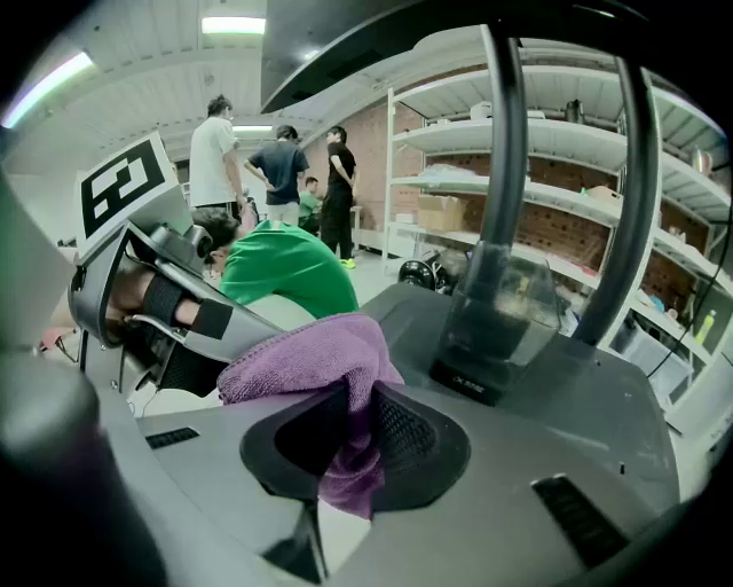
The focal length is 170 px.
> What is the distance between the camera and the surface at x=265, y=266? No need to be exact. Say it as you would aloud.
forty-eight centimetres
> Measure the straight-line distance from the surface at x=448, y=143 to the surface at x=265, y=266. No need to be exact. Say it as you would aloud.
one hundred eighty-seven centimetres
> Depth reading at the surface at x=423, y=228? No need to be exact. Say it as you would aloud.
one hundred twenty-seven centimetres
> How far back from the surface at x=434, y=173 is the surface at x=471, y=165 along the optical axis? No need to be exact. Say it as you would aloud.
nineteen centimetres
> I want to know how far the surface at x=439, y=355 is from the camera. No need to be exact. Say it as you would aloud.
thirteen centimetres
> camera to the surface at x=448, y=143 distance pls
No need to be exact. Say it as you would aloud.
one hundred twenty-two centimetres
> Checking: how far is the surface at x=509, y=193 from my camera right now? No need to be exact. Say it as you would aloud.
sixteen centimetres
> Kindly provide the distance between the surface at x=439, y=355 and the surface at x=509, y=193. No need to be exact. Say it as you would aloud.
twenty-two centimetres
